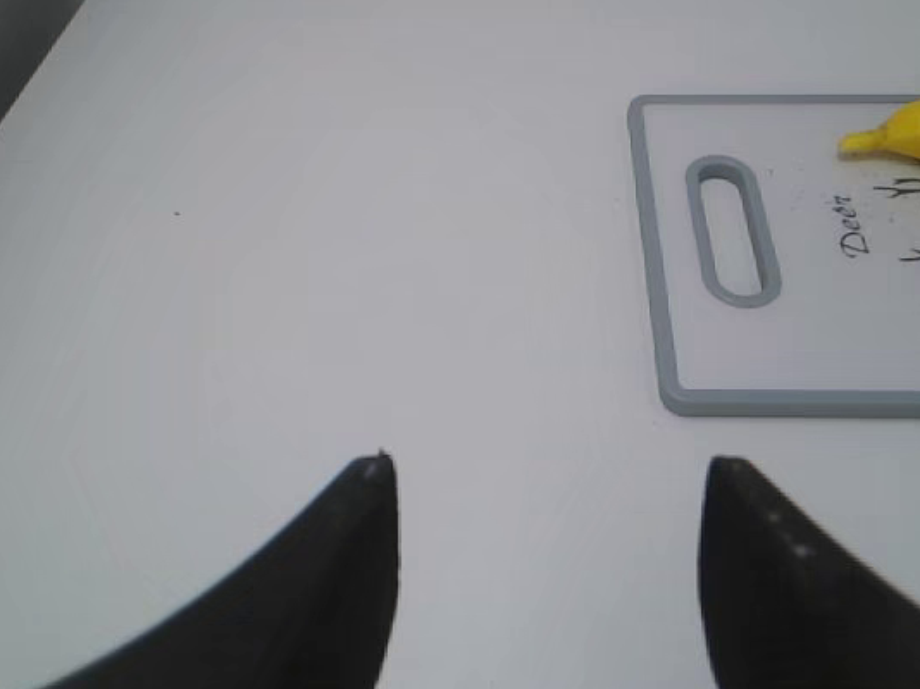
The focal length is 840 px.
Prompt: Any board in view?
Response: yes

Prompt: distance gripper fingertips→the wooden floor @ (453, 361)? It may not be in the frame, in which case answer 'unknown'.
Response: unknown

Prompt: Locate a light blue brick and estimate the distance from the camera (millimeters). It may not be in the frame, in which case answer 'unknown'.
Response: unknown

